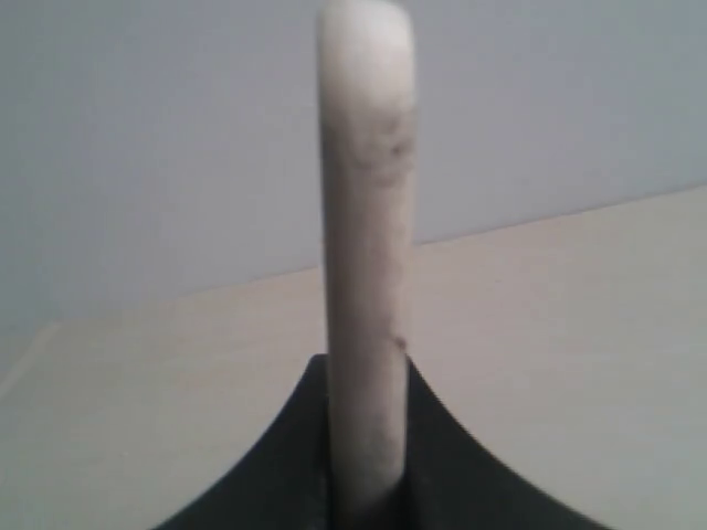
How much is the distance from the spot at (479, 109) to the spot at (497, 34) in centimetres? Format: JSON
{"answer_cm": 5.9}
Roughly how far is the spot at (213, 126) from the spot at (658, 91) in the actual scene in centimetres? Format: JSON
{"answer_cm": 36.1}
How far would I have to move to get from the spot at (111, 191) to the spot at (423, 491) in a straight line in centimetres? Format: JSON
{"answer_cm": 54.0}
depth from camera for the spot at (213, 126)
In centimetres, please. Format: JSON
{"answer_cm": 48.4}
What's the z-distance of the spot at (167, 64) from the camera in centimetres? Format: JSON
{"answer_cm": 45.5}
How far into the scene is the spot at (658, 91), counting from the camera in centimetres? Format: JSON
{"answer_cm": 41.5}
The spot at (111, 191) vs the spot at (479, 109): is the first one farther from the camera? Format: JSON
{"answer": true}
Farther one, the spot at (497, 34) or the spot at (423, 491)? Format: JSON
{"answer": "spot at (497, 34)"}
